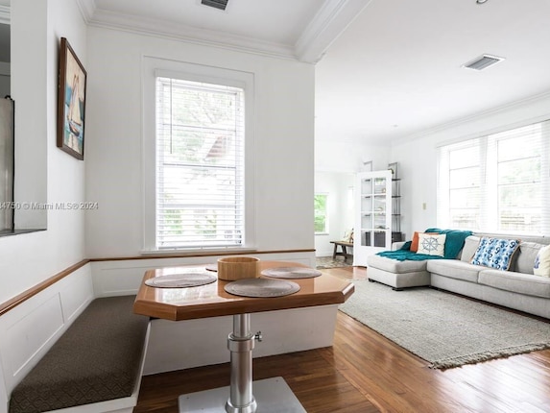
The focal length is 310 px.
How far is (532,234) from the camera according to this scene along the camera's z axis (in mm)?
4268

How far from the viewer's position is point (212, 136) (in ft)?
8.93

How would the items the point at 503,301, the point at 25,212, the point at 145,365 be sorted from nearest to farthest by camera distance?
1. the point at 25,212
2. the point at 145,365
3. the point at 503,301

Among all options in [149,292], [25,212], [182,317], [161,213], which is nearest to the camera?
[182,317]

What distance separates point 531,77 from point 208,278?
4.37 m

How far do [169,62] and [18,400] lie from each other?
2389mm

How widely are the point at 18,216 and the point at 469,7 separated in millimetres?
3300

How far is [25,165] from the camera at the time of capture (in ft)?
5.36

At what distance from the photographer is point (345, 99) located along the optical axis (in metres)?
4.42

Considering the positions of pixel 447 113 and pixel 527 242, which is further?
pixel 447 113

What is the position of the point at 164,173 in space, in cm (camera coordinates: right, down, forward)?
(-91, -27, 262)

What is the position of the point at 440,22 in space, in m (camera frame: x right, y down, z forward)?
(1.38, -1.54, 2.58)

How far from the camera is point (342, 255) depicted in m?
8.02

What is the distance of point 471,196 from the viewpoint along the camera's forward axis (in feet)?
17.2

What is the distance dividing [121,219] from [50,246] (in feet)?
2.54

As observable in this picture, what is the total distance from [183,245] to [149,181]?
1.96 ft

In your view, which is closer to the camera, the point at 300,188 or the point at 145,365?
the point at 145,365

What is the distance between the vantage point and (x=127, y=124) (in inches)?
99.0

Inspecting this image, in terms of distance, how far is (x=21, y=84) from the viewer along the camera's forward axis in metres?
1.64

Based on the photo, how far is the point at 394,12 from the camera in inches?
95.8

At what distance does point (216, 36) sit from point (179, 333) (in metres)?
2.42

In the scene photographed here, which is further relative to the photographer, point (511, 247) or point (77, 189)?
point (511, 247)

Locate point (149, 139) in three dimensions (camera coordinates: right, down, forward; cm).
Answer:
(-102, -54, 256)
